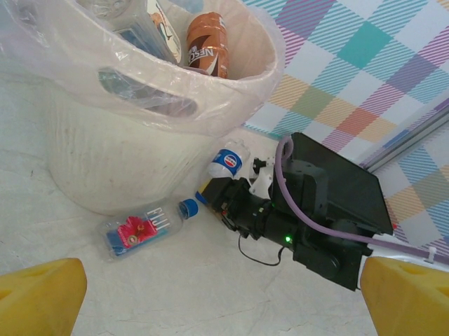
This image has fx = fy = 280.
In this picture, the blue cap seen at (189, 206) is left of the gripper or right?
Answer:
Left
gripper has to go left to reach the bottle seen at (147, 225)?
Answer:
Yes
Which way, and how far, should the hand shift sideways to be centered on the bin seen at (121, 154)? [cm] A rough figure will do.
Answer:
Left by 11 cm
Estimate depth: the bottle seen at (147, 225). [cm] A rough figure will do.
Answer:
Roughly 39 cm
